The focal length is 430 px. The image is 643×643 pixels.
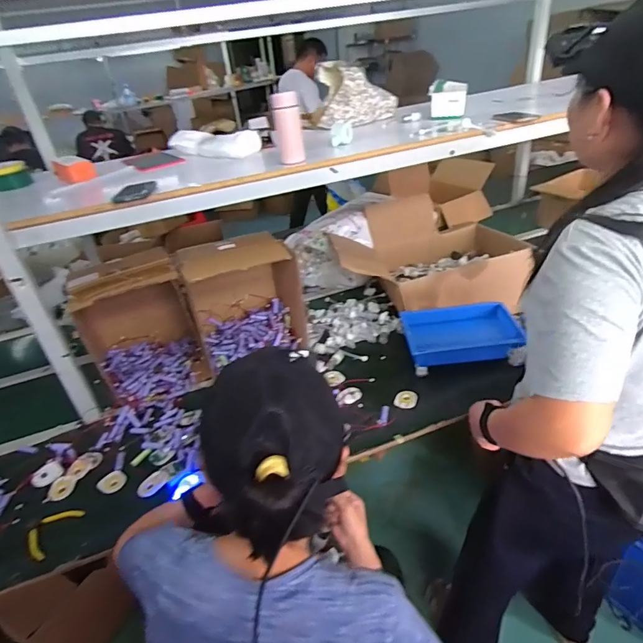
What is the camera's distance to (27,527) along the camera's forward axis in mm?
889

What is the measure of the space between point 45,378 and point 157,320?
425 mm

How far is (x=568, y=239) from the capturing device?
1.766 ft

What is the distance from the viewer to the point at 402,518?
152.8 centimetres

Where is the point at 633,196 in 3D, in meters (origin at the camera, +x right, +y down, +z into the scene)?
(0.383, -0.154, 0.523)

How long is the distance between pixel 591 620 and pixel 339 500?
89.2 centimetres

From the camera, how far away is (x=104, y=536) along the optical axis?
859 mm

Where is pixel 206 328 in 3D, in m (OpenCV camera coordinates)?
(-0.376, 0.023, 1.386)

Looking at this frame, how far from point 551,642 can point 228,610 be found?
116.2cm

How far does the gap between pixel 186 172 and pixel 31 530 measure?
3.668 feet

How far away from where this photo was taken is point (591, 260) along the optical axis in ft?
1.672

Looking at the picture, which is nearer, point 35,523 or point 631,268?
point 631,268

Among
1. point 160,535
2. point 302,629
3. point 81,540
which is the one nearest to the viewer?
point 302,629

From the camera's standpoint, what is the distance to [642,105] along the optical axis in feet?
1.688

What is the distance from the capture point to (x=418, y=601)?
1.361 m

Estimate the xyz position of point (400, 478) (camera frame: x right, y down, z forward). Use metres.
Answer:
(0.299, 0.596, 1.615)

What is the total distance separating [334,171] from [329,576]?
2.888 feet

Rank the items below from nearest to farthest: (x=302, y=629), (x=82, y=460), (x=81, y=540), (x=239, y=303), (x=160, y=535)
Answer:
(x=302, y=629) < (x=160, y=535) < (x=81, y=540) < (x=82, y=460) < (x=239, y=303)

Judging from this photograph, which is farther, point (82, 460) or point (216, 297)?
point (216, 297)

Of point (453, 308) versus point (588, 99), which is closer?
point (588, 99)

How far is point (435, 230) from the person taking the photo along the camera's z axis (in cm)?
157.8

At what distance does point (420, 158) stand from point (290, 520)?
1.020 m

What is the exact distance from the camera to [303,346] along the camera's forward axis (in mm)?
1277
